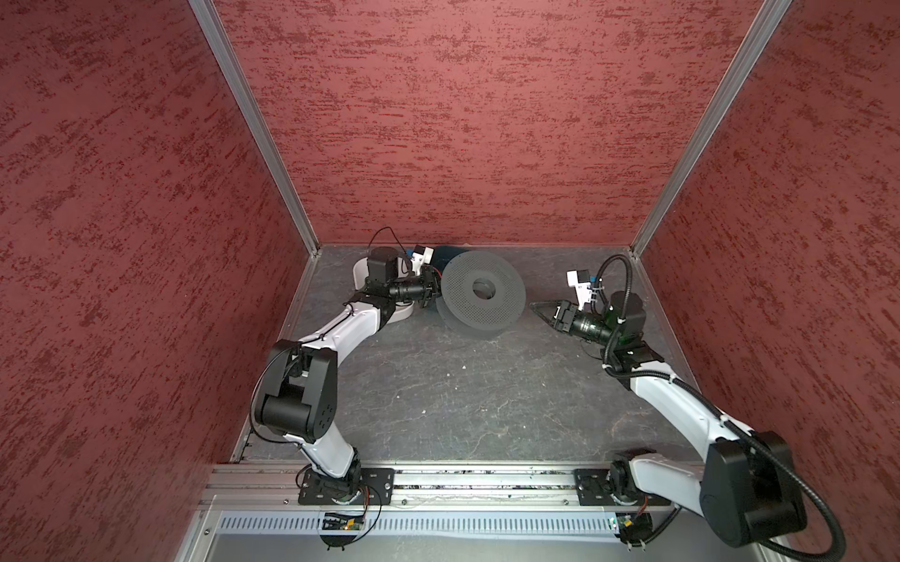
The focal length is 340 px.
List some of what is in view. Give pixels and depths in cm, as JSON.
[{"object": "black cable spool", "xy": [481, 299], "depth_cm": 74.4}]
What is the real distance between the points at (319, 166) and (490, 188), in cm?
52.6
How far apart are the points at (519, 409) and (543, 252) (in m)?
0.58
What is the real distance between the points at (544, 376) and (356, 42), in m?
0.94
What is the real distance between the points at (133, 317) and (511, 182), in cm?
93.2
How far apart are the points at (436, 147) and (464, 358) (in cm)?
60.6
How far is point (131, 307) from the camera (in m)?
0.58
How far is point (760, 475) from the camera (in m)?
0.46
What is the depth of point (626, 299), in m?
0.60
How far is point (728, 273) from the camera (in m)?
0.86
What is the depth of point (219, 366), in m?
0.80
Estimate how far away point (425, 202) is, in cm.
111.9
